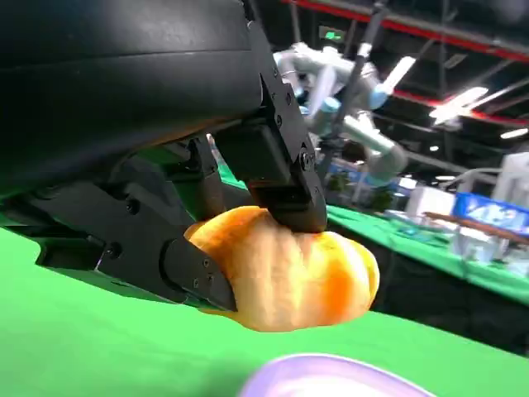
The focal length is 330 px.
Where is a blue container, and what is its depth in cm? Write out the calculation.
Position in the image: (473, 207)
Opposite edges: (489, 225), (496, 201)
Size in pixels = sqrt((496 - 489)**2 + (225 - 201)**2) = 25 px
Actual size ~ 6.7 cm
Distance = focal length * actual size / size in pixels = 330 * 6.7 / 25 = 88.4 cm
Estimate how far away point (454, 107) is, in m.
4.998
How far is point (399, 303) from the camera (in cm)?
79.5
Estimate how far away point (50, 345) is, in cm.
21.5
